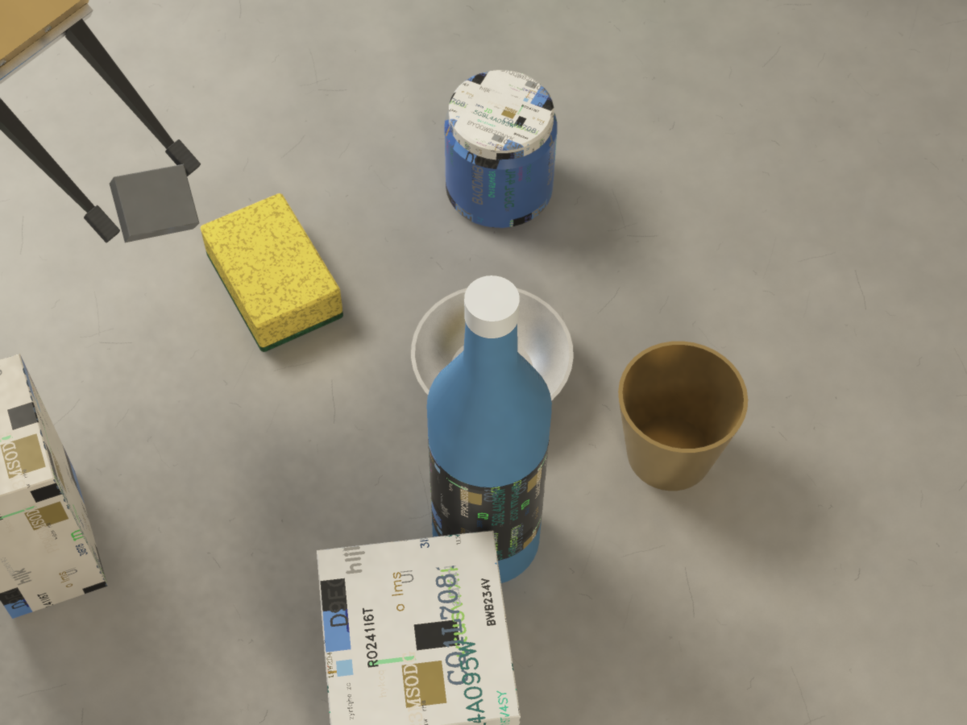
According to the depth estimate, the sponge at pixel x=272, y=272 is 116.2 centimeters from the camera.
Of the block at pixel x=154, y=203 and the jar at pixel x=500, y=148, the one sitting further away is the jar.
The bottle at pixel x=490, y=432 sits 90.0 centimeters from the camera.
